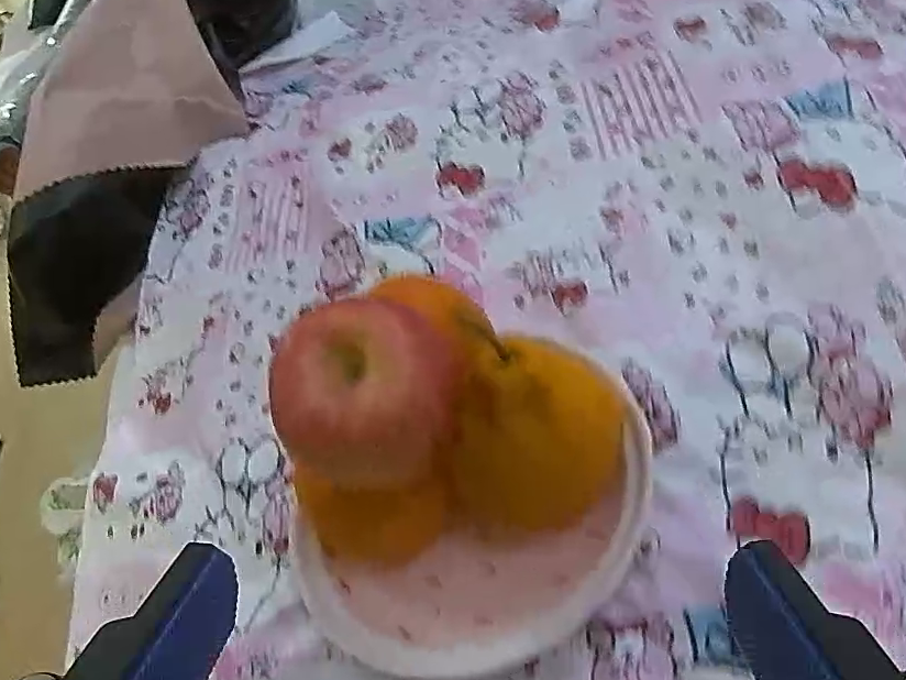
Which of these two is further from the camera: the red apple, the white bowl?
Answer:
The white bowl
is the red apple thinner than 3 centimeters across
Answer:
Nope
